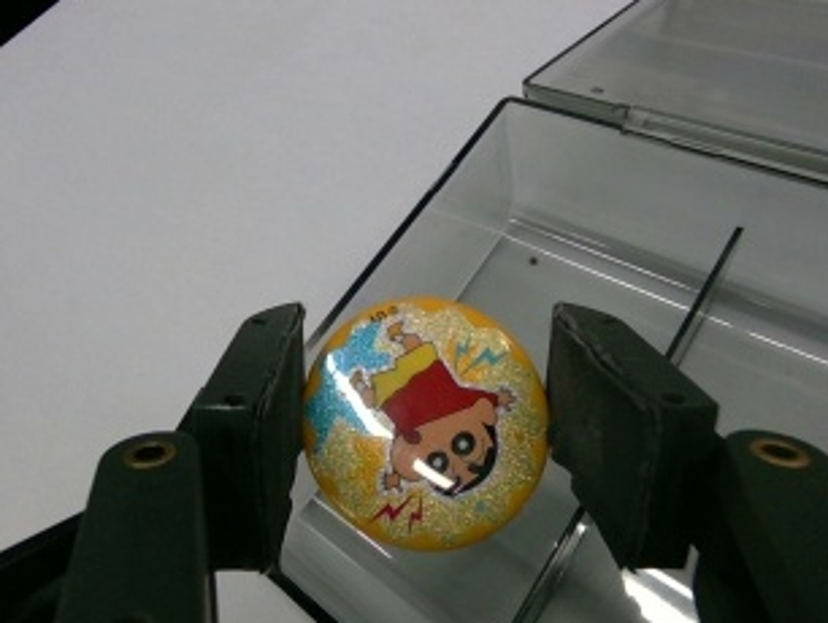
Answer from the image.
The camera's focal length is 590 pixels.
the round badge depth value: 9 cm
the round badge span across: 4 cm
